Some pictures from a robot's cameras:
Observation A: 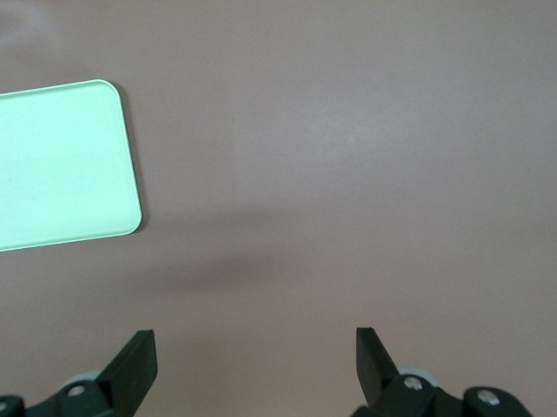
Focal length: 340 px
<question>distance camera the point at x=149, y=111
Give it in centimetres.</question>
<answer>58.0cm.</answer>
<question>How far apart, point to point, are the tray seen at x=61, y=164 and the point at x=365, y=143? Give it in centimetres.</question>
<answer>52.6cm.</answer>
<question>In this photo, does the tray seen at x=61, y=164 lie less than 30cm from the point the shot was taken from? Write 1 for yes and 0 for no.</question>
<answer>0</answer>
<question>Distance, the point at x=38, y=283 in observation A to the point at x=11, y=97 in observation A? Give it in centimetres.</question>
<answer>33.3cm.</answer>
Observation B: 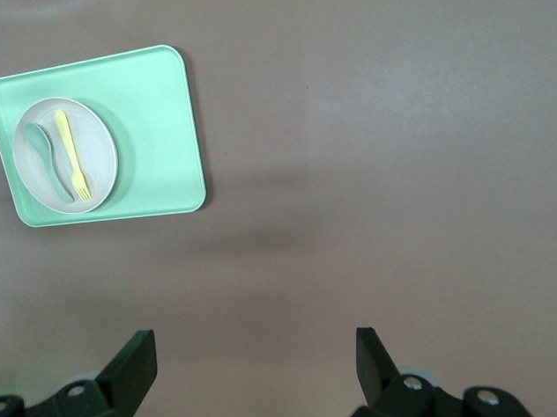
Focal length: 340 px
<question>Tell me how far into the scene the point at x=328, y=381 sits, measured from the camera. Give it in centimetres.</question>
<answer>60.9cm.</answer>
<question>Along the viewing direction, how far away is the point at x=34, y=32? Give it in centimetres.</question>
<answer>56.5cm.</answer>
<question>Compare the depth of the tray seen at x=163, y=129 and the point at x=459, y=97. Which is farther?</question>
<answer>The tray seen at x=163, y=129.</answer>
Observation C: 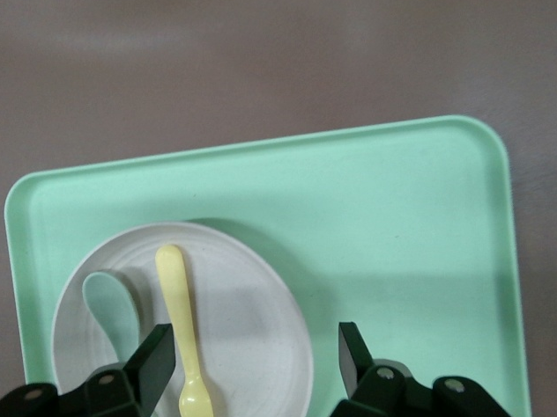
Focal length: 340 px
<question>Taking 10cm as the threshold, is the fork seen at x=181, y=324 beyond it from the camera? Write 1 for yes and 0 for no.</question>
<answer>1</answer>
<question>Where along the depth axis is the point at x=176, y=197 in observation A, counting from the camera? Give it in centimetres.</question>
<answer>59.7cm.</answer>
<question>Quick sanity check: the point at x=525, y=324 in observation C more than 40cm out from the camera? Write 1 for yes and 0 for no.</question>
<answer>0</answer>
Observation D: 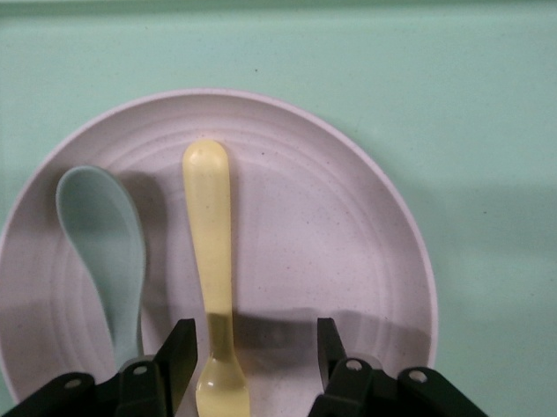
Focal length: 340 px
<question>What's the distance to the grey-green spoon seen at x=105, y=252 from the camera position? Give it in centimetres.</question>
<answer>15.5cm.</answer>
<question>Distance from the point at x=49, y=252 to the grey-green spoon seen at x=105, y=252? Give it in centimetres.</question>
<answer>3.0cm.</answer>
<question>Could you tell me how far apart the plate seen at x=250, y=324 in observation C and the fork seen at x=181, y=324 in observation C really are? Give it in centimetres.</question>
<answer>5.1cm.</answer>
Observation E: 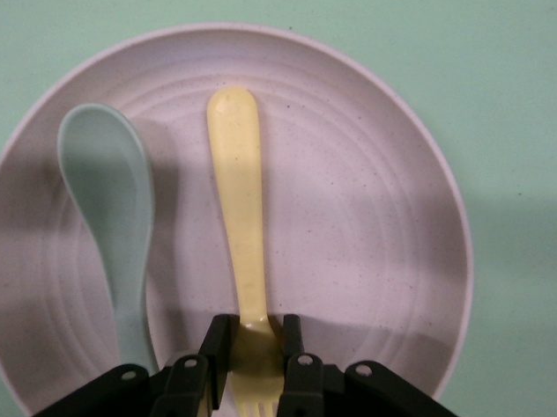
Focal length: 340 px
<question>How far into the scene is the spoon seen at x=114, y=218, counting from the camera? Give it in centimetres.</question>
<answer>14.0cm.</answer>
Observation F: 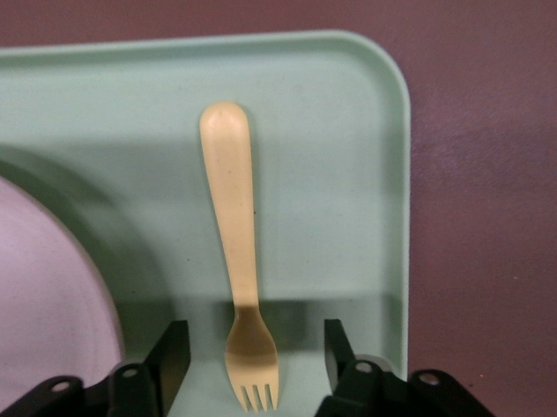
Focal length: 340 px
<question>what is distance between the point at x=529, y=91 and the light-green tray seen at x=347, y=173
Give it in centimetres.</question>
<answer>9.3cm.</answer>
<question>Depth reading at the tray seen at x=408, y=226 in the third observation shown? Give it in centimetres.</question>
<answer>23.6cm.</answer>
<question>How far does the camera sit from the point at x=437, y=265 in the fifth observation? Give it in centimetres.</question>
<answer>14.3cm.</answer>
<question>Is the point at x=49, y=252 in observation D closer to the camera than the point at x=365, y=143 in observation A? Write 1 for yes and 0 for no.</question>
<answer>1</answer>
